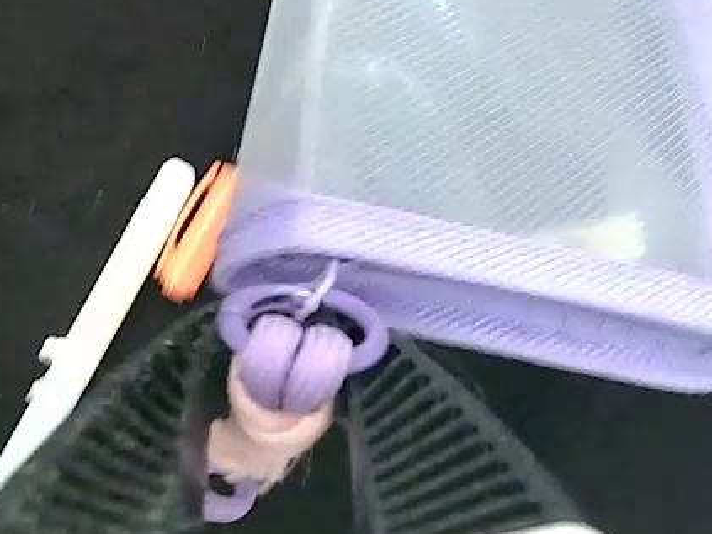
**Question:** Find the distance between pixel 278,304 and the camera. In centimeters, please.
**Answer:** About 12.3 centimeters.

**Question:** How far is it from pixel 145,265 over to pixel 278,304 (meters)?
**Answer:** It comes to 0.118 meters.

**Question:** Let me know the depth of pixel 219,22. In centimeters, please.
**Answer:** Estimated at 23.2 centimeters.

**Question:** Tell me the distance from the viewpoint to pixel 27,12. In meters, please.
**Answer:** 0.221 meters from the camera.

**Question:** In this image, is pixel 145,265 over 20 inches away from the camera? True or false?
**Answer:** false

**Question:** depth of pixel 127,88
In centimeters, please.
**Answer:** It's about 22.7 centimeters away.

